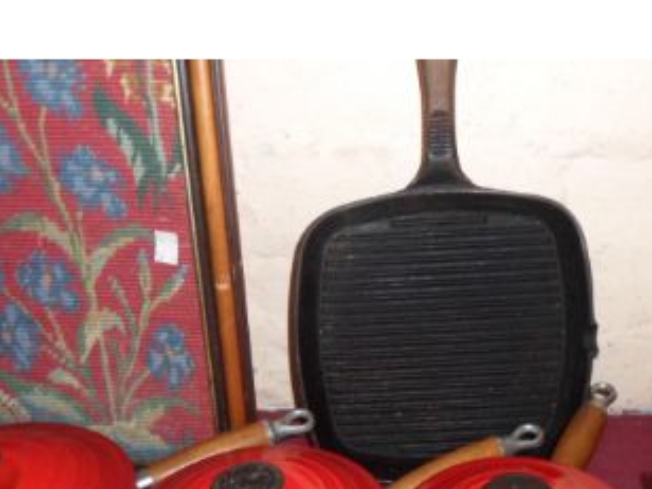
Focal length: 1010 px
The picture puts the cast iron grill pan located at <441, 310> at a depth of 34 inches.
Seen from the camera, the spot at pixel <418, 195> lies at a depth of 32 inches.
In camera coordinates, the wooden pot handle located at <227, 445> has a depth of 33 inches.
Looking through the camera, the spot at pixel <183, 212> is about 33 inches away.
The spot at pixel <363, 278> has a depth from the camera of 33 inches.
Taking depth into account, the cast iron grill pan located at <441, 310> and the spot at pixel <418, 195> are 4 inches apart.
